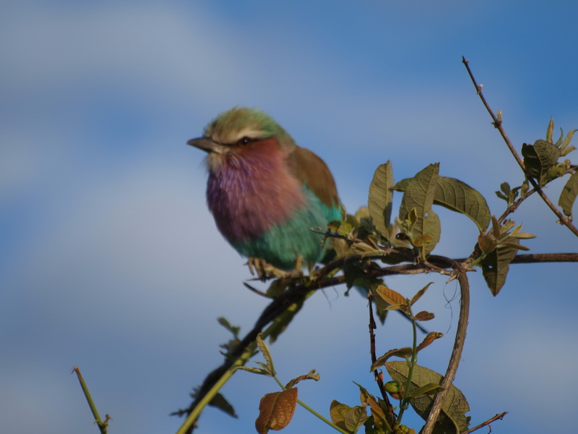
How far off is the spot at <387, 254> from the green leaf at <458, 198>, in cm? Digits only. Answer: 7
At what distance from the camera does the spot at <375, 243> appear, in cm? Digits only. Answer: 71
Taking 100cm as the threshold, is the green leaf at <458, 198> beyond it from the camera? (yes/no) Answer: No
